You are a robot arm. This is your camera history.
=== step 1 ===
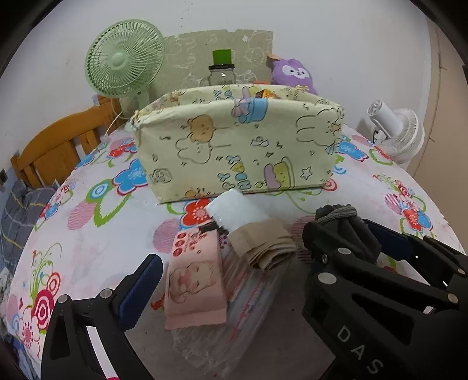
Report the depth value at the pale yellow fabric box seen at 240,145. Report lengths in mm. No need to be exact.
Approximately 146mm

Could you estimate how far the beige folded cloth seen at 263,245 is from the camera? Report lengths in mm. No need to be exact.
Approximately 97mm

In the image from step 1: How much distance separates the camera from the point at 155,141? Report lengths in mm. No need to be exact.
Approximately 129mm

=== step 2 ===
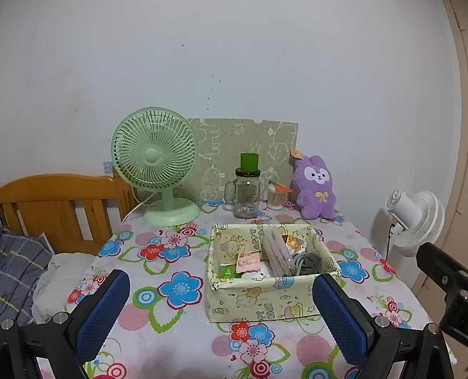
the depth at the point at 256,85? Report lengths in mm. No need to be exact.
Approximately 654mm

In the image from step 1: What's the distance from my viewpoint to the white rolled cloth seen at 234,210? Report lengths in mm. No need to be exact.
Approximately 140mm

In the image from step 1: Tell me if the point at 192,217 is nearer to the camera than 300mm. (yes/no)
Yes

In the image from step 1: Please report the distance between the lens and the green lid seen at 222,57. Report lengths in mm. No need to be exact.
Approximately 353mm

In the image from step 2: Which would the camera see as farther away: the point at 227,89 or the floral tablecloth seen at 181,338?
The point at 227,89

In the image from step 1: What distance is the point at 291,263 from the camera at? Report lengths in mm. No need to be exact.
Approximately 129mm

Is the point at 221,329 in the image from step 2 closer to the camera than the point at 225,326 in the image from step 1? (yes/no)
No

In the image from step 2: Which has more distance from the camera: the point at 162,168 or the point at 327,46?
The point at 327,46

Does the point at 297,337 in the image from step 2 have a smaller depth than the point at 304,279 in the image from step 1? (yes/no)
No

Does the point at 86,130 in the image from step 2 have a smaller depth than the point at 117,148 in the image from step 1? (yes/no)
No

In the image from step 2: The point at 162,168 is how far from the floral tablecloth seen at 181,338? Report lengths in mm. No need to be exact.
Approximately 366mm

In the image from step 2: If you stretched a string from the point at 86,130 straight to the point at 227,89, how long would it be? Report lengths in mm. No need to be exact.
Approximately 513mm

